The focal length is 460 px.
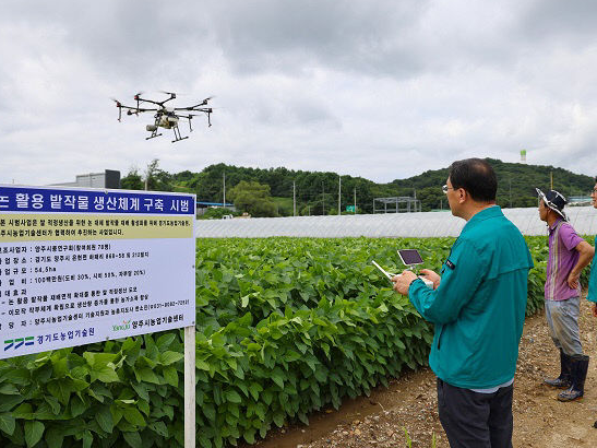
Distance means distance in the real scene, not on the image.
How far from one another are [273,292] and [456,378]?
188cm

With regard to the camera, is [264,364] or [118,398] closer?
[118,398]

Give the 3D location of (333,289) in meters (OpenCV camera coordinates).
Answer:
(0.35, 0.64, 4.55)

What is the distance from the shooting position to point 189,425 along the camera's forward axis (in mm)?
2543

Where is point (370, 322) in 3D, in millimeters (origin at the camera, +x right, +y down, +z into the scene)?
(615, 841, 3898)

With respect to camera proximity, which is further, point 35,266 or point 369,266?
point 369,266

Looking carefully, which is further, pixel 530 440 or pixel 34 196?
pixel 530 440

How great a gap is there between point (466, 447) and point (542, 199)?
9.39 ft

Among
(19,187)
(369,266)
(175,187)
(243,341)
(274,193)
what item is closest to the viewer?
(19,187)

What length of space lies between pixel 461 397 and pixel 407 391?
2.30 meters

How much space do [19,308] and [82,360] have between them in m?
0.49

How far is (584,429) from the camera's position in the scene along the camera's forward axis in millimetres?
3673

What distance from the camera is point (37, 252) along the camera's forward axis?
2058mm

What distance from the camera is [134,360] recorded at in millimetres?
2462

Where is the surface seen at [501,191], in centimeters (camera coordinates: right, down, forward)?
(2326, -368, 5182)

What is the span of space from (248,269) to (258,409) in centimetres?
176

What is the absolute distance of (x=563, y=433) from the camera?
3.63 m

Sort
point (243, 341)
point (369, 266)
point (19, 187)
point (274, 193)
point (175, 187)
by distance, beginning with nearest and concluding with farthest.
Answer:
point (19, 187), point (243, 341), point (369, 266), point (175, 187), point (274, 193)

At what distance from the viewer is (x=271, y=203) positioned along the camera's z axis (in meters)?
66.0

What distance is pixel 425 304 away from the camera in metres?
2.15

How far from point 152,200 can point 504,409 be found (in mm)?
2117

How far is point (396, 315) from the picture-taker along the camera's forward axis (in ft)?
13.6

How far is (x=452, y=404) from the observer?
2168 mm
